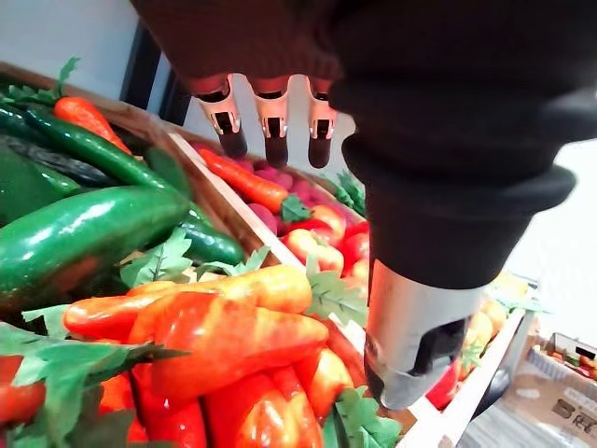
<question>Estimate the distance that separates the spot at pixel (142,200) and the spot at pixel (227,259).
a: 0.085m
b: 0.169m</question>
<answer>a: 0.085m</answer>
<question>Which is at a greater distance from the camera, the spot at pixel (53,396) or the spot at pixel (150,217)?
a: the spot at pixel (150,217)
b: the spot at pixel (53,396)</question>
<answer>a: the spot at pixel (150,217)</answer>
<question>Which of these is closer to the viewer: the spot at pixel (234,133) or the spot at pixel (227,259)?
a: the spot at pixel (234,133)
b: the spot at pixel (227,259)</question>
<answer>a: the spot at pixel (234,133)</answer>
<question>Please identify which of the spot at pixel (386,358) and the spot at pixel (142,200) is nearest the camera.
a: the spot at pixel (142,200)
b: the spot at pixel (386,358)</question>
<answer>b: the spot at pixel (386,358)</answer>
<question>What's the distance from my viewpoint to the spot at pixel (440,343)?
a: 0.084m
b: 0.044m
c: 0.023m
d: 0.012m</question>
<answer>a: 0.084m</answer>
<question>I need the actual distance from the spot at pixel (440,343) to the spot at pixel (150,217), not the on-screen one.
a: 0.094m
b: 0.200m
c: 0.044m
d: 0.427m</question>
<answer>b: 0.200m</answer>
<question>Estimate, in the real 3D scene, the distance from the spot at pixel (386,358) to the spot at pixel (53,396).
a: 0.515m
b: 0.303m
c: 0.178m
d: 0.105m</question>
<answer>d: 0.105m</answer>
